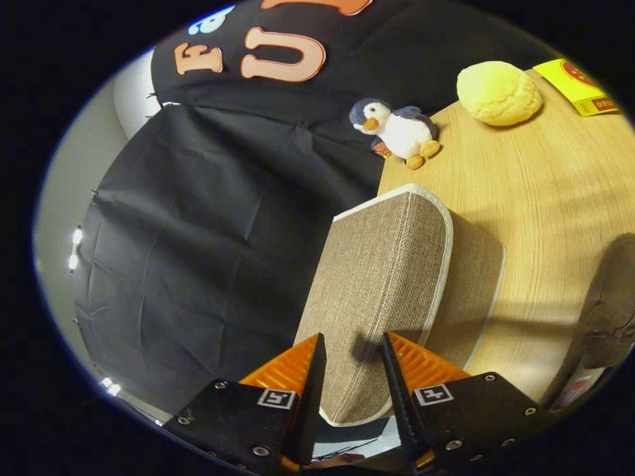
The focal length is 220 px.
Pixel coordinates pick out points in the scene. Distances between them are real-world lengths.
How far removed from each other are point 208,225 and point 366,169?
29.83 inches

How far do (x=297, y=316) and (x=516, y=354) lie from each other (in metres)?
0.79

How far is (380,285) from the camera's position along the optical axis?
149 millimetres

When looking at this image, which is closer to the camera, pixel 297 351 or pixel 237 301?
pixel 297 351

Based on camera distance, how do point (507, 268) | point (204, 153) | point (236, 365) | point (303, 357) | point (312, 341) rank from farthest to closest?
point (204, 153) → point (236, 365) → point (507, 268) → point (312, 341) → point (303, 357)

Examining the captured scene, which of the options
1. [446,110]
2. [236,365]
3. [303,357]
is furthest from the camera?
[236,365]

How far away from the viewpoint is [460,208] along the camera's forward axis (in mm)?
305

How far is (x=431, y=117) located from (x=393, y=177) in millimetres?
240

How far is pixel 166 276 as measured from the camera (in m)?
0.74

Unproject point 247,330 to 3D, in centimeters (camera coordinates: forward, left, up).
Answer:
(77.3, 29.6, -42.0)

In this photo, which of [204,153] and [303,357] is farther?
[204,153]

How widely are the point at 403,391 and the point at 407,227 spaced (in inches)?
4.75

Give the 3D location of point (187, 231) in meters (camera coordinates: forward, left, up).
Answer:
(0.805, 0.556, 0.039)

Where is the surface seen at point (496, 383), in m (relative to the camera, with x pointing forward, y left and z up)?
(0.046, -0.072, -0.072)

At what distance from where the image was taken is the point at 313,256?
2.911ft

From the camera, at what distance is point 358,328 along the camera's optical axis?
15.2cm

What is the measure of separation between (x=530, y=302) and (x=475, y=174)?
9.98 inches

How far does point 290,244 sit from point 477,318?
76.2 cm

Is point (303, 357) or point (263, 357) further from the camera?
point (263, 357)

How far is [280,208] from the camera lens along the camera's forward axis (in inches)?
35.35

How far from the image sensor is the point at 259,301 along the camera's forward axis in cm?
80.9

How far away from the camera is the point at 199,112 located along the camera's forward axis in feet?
2.73

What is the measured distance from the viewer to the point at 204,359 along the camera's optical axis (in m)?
0.70
